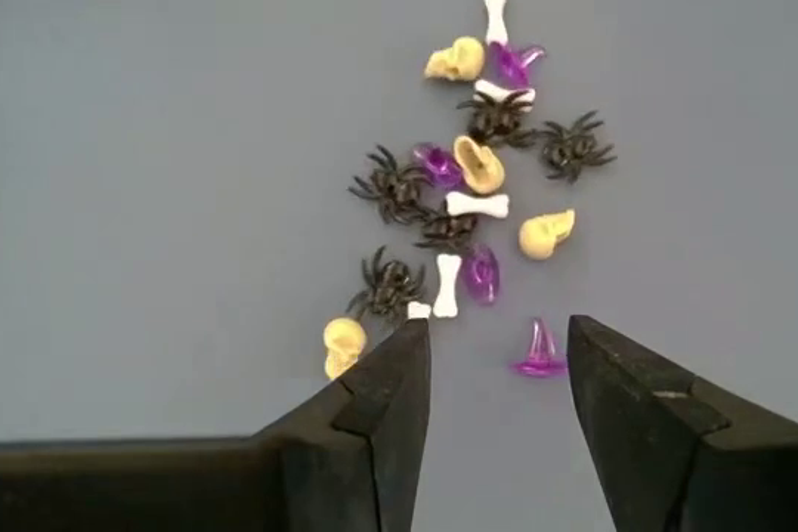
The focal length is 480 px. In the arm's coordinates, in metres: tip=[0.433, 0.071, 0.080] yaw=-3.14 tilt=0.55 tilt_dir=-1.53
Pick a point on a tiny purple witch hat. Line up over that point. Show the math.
Tiny purple witch hat: pixel (538, 367)
Going straight down, the gripper lands at: (482, 355)
Offset right in the image ≈ 0.022 m
Offset up in the image ≈ -0.004 m
Image right, in the arm's axes = (cos(yaw), sin(yaw)) = (cos(-3.14), sin(-3.14)) = (-1.000, -0.002)
Image up, in the arm's axes = (-sin(yaw), cos(yaw)) = (0.002, -1.000)
Move = offset right · image right + offset up · image up = 0.022 · (-1.000, -0.002) + (-0.004) · (0.002, -1.000) = (-0.022, 0.004) m
Goal = tip + move = (0.433, 0.071) + (-0.022, 0.004) = (0.411, 0.075) m
Length of the move = √((-0.022)² + 0.004²) = 0.022 m
Lined up before moving (within 0.02 m)? 0.022 ≥ 0.02, so no
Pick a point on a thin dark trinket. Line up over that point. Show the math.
Thin dark trinket: pixel (572, 152)
Going straight down, the gripper lands at: (482, 355)
Offset right in the image ≈ 0.037 m
Offset up in the image ≈ 0.081 m
Image right, in the arm's axes = (cos(yaw), sin(yaw)) = (cos(-3.14), sin(-3.14)) = (-1.000, -0.002)
Image up, in the arm's axes = (-sin(yaw), cos(yaw)) = (0.002, -1.000)
Move = offset right · image right + offset up · image up = 0.037 · (-1.000, -0.002) + 0.081 · (0.002, -1.000) = (-0.037, -0.081) m
Goal = tip + move = (0.433, 0.071) + (-0.037, -0.081) = (0.396, -0.010) m
Length of the move = √((-0.037)² + (-0.081)²) = 0.089 m
Lined up before moving (within 0.02 m)? 0.089 ≥ 0.02, so no
